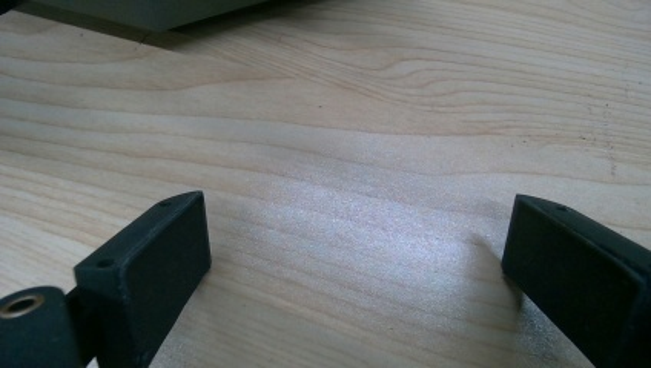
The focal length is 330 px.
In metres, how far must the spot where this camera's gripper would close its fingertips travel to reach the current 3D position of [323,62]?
0.049

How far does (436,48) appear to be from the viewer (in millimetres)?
115

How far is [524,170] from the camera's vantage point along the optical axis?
0.317 ft

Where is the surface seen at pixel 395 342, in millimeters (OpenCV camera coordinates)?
(17, 38, 80)

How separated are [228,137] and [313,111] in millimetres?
28

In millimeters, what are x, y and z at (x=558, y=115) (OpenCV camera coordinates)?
(73, -21, 104)

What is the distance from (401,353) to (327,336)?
1.8 cm

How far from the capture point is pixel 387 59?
0.114 m

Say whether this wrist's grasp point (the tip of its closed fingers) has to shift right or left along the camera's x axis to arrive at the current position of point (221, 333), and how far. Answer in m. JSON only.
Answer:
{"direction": "left", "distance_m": 0.034}

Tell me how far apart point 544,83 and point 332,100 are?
70mm

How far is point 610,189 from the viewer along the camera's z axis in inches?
3.67

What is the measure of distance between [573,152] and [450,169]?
0.037m

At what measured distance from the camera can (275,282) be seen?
0.284 ft

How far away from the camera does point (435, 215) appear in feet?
0.302

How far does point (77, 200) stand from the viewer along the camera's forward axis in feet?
0.319

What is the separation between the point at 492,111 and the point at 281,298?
0.084 m

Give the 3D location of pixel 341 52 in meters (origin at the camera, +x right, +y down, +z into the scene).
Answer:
(0.006, -0.045, 0.115)

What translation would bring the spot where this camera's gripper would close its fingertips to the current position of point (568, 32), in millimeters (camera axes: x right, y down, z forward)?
(79, -61, 7)

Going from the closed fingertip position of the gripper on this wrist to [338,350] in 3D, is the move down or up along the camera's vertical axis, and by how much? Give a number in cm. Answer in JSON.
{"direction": "down", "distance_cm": 3.4}

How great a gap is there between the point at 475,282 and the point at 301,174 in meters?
0.054

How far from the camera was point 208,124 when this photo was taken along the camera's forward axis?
0.338 ft

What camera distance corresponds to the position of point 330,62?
114 mm
